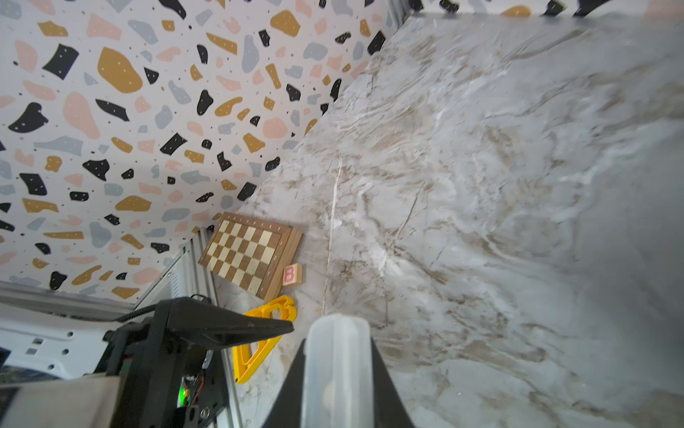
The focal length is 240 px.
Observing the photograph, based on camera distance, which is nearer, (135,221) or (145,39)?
(145,39)

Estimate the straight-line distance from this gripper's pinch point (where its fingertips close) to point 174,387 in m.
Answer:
0.10

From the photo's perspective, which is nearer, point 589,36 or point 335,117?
point 589,36

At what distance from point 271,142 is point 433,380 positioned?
0.57m

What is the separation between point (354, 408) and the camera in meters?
0.07

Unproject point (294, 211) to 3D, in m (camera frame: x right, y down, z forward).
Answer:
(-0.086, -0.001, 0.478)

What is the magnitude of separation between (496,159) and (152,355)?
0.38 metres

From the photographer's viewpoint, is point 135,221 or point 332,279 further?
point 135,221

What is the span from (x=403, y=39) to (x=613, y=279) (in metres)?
0.53

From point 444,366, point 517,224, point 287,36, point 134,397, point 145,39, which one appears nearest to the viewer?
point 134,397

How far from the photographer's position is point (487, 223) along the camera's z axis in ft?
0.93

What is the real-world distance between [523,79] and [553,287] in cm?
27.5

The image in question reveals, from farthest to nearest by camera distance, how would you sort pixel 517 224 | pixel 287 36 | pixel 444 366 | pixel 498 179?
pixel 287 36 > pixel 498 179 > pixel 517 224 > pixel 444 366

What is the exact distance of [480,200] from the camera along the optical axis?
301 millimetres

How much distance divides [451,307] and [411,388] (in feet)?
0.30

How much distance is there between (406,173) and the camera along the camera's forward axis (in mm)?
376

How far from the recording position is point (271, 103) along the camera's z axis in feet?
1.88

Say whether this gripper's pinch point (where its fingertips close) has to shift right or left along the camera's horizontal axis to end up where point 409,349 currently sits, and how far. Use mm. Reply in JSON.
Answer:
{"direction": "right", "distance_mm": 82}

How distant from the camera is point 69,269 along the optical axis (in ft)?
1.77

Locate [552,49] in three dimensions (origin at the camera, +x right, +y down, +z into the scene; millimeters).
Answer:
(305, -214, 338)

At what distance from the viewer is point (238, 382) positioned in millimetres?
355

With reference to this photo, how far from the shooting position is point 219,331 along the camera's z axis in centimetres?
15.6

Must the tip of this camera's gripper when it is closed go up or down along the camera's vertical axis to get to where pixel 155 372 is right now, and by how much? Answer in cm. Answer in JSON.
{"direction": "down", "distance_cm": 2.8}

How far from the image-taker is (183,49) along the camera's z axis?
45.3 cm

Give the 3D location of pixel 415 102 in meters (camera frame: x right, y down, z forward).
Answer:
(0.142, -0.184, 0.431)

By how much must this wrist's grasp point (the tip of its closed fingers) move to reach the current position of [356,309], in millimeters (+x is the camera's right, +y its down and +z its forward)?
(26, 72, 228)

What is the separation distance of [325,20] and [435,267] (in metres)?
0.55
